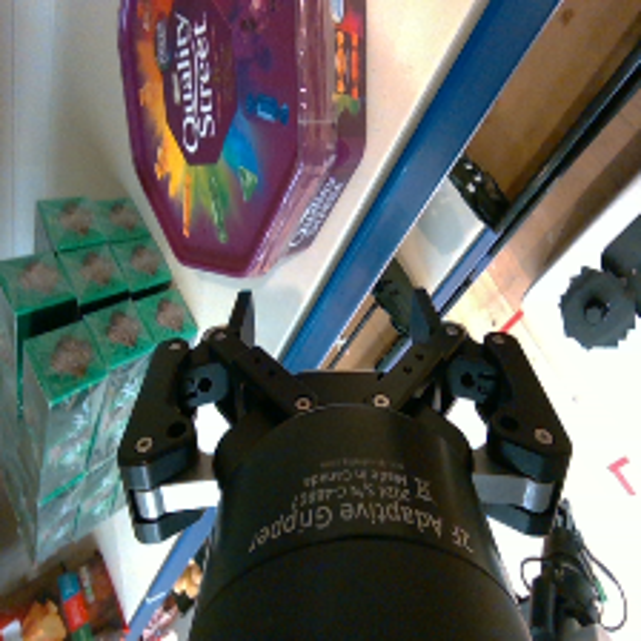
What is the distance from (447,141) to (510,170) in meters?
0.327

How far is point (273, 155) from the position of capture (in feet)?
0.691

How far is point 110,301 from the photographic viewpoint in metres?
0.367

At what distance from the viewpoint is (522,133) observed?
0.484m

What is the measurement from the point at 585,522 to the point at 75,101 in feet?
3.898

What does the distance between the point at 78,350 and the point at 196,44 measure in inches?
8.43

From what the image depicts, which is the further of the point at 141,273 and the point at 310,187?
the point at 141,273

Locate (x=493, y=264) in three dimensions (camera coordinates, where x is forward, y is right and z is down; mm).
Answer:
(935, 425, -94)

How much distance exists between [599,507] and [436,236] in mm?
672

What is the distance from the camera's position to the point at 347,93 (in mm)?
220

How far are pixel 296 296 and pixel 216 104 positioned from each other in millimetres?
118

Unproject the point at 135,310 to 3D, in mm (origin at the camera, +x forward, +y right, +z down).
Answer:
(370, -172, -5)

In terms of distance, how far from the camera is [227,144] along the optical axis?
231mm

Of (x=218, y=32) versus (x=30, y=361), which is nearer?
(x=218, y=32)

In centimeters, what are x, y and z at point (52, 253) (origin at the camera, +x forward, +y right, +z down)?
(35.3, -24.0, -4.4)

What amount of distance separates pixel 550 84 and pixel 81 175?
1.965 ft

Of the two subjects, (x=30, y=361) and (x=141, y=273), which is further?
(x=141, y=273)

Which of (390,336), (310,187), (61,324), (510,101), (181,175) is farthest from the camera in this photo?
(390,336)

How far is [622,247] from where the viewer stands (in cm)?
66.3

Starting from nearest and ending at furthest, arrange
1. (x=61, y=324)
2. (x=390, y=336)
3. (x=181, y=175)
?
(x=181, y=175) → (x=61, y=324) → (x=390, y=336)

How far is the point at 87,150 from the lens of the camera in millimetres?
493

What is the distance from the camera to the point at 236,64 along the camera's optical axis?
21.5 centimetres

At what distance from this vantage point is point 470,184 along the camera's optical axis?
19.91 inches
